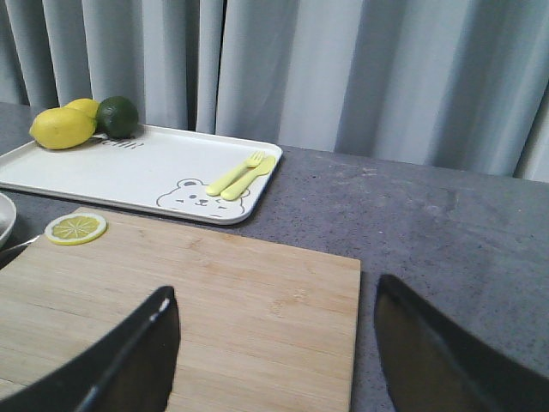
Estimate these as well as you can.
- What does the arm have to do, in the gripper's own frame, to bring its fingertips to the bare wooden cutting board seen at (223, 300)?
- 4.7 cm left; 14.5 cm down; 21.7 cm forward
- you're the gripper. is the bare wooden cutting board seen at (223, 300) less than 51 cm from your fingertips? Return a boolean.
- true
